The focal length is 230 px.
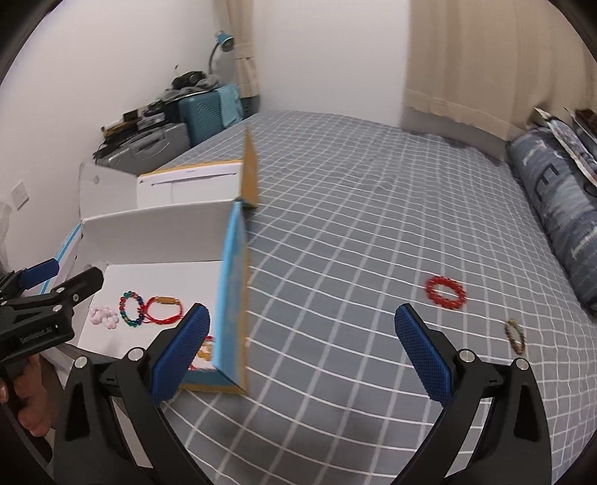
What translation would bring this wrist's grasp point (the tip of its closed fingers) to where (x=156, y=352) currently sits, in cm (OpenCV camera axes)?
(-5.5, 0.3, -6.6)

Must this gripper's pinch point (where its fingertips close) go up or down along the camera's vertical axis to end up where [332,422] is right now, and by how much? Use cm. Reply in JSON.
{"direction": "down", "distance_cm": 16.3}

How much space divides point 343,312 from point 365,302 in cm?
3.8

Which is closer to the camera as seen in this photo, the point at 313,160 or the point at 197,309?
the point at 197,309

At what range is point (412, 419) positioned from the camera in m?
0.188

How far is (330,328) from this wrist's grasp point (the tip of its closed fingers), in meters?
0.181

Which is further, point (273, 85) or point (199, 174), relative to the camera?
point (273, 85)

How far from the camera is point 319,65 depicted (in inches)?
36.52

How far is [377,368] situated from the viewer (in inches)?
9.62

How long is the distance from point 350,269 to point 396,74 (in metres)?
1.009

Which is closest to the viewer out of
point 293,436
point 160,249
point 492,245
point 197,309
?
point 197,309

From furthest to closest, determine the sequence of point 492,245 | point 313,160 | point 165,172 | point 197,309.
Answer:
point 313,160 > point 165,172 > point 492,245 > point 197,309

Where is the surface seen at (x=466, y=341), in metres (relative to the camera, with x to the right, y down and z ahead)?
(0.239, 0.147, 0.256)

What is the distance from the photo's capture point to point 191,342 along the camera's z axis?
8.4cm

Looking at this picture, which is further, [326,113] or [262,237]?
[326,113]

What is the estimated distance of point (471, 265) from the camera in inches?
15.01

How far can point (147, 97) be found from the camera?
2.572 ft

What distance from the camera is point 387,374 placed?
23.7cm

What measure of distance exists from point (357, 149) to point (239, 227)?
2.300 ft

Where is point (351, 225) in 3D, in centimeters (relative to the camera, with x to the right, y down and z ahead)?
(9.7, -3.7, 47.7)

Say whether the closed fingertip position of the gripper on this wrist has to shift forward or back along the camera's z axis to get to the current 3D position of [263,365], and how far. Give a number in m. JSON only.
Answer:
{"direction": "forward", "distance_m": 0.124}

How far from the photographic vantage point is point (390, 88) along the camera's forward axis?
34.25 inches

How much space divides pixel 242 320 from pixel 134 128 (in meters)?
1.035

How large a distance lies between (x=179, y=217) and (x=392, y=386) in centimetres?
37.4

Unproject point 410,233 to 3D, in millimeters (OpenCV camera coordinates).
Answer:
(227, -19, 457)

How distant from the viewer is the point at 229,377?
167mm

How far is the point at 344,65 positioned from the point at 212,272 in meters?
1.126
